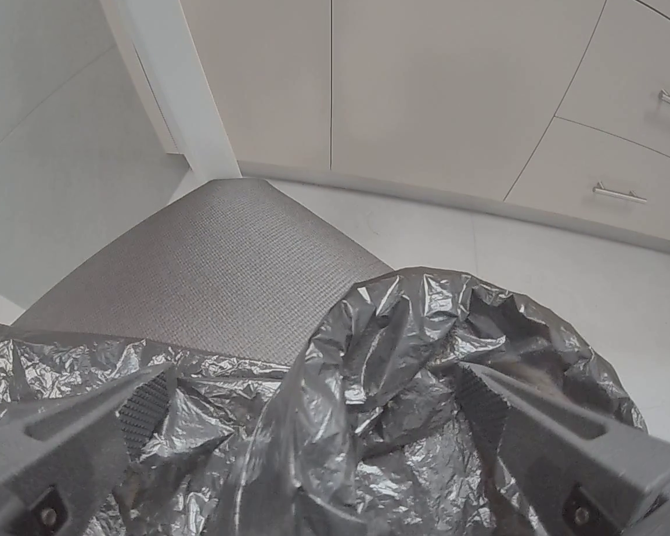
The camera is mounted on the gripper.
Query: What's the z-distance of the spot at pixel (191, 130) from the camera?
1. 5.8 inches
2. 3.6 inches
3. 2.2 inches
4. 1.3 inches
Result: 1.
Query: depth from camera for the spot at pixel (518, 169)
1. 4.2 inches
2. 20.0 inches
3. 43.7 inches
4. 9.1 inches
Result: 2.
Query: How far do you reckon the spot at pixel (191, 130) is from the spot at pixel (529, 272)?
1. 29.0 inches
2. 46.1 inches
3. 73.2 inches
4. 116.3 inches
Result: 1.
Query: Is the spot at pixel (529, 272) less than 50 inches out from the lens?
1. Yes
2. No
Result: 1.
